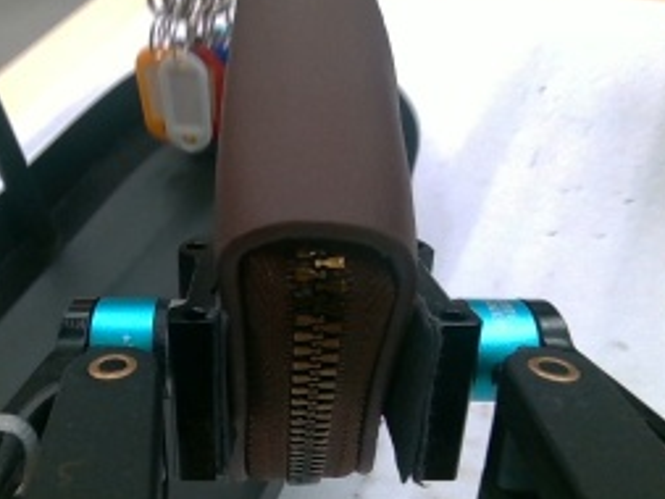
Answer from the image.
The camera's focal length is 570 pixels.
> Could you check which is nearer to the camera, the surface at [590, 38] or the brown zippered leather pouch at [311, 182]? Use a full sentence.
When the surface at [590, 38] and the brown zippered leather pouch at [311, 182] are compared by distance to the camera, the closer is the brown zippered leather pouch at [311, 182].
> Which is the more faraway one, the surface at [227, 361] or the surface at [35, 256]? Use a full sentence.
Comparing the surface at [227, 361] with the surface at [35, 256], the object at greater depth is the surface at [35, 256].
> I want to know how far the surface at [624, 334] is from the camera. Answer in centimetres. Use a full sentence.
The surface at [624, 334] lies at roughly 23cm from the camera.
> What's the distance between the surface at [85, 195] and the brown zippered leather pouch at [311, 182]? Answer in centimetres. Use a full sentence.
In the real scene, the surface at [85, 195] and the brown zippered leather pouch at [311, 182] are separated by 21cm, point to point.
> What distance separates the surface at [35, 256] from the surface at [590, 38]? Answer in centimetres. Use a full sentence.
distance from the surface at [35, 256] to the surface at [590, 38] is roughly 33cm
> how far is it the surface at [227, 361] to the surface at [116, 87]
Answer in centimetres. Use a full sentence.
The estimated distance from the surface at [116, 87] to the surface at [227, 361] is 23cm.
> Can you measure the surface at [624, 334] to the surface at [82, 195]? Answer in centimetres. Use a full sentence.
The 3D distance between the surface at [624, 334] and the surface at [82, 195] comes to 24cm.
